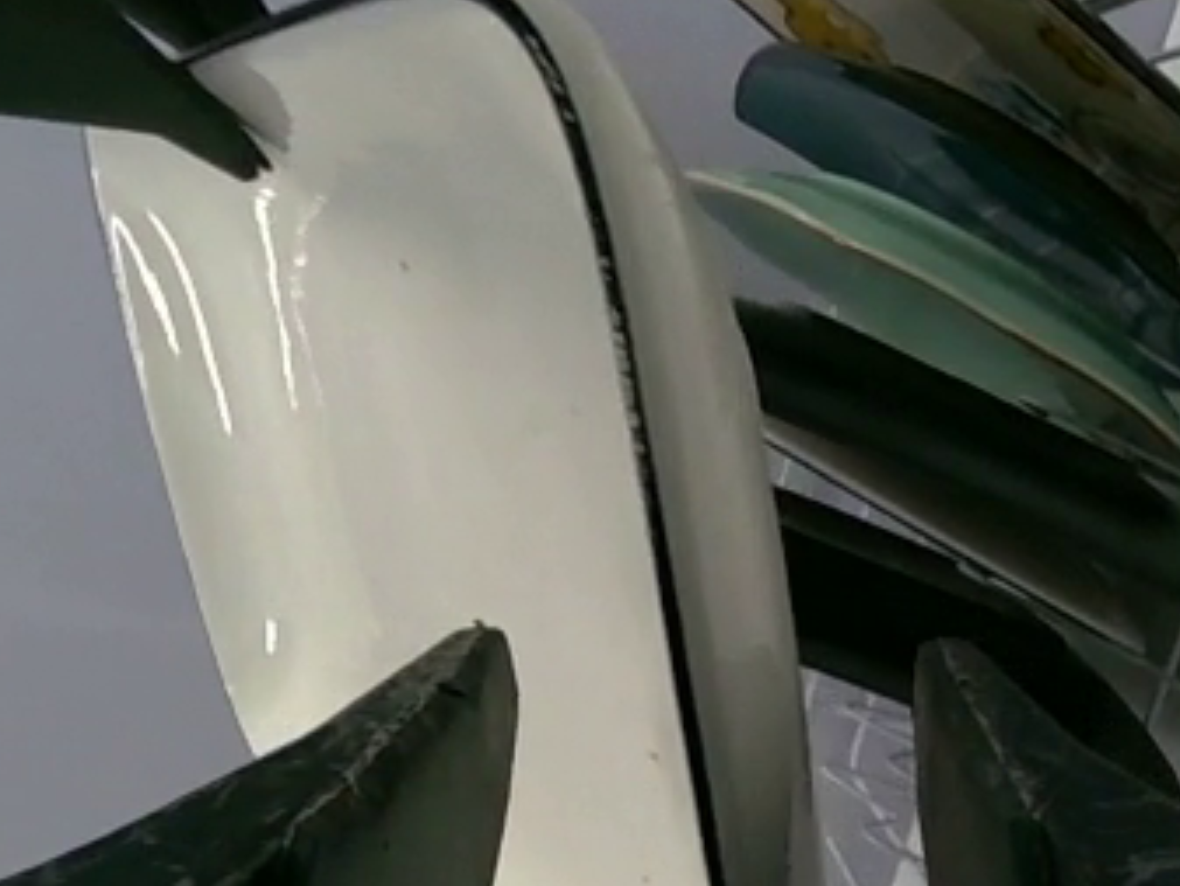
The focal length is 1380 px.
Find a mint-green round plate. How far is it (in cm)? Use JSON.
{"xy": [912, 281], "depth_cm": 37.2}
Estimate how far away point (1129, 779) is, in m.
0.10
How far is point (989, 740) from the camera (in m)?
0.11
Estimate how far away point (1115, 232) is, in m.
0.37
